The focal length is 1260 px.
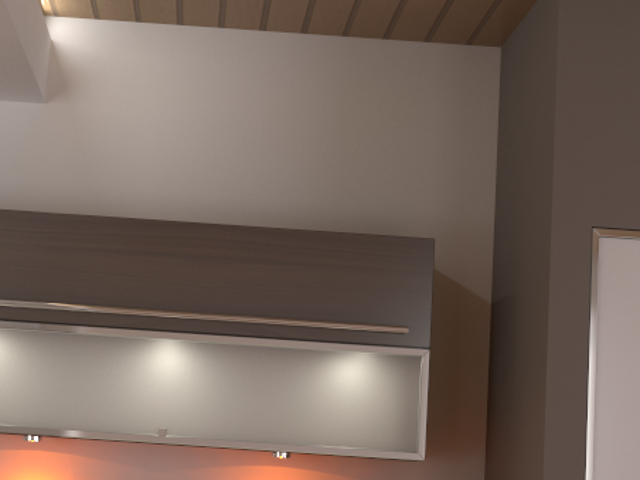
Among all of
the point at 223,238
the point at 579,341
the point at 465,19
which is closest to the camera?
the point at 579,341

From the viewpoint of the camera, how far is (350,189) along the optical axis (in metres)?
3.75

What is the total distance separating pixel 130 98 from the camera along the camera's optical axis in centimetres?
373

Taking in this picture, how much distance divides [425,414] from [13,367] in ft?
3.61

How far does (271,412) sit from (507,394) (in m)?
0.66

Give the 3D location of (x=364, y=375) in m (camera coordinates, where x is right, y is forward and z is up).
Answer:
(0.12, 3.36, -0.36)

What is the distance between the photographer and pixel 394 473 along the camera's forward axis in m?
3.63

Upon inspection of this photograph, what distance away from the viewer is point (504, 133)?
3739mm

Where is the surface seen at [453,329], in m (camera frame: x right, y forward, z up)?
(0.39, 3.71, -0.26)

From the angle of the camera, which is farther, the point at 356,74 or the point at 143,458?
the point at 356,74

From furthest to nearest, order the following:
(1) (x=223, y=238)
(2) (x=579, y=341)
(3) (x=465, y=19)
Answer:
(3) (x=465, y=19) > (1) (x=223, y=238) > (2) (x=579, y=341)

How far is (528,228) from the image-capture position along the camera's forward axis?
133 inches

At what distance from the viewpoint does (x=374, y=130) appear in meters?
3.79

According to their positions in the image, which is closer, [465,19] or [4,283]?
[4,283]

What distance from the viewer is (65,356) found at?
3.28 metres

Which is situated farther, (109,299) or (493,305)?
(493,305)

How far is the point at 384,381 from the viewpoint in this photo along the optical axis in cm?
336

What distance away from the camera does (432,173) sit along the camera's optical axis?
3788 mm

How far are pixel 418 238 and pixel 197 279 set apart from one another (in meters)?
0.61

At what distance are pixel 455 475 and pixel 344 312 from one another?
643mm

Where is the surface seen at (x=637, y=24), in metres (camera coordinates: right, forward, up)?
(0.80, 3.28, 0.54)

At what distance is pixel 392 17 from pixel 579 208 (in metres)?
0.85

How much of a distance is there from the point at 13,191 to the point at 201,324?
0.76 m
